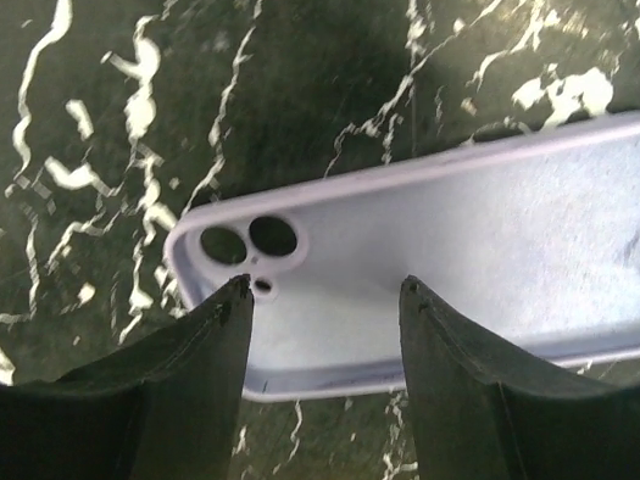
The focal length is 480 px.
### How far away does the spot at x=545, y=111 sit from the point where this was shot? Measure in inches. No need to be exact.
5 inches

### How far away does the spot at x=306, y=437 sit from the point where this was shot? Measure in inches. No need to be exact.
8 inches

### How far away does the spot at x=536, y=436 sit from the point where this was shot? Measure in inches. No need to be exact.
2 inches

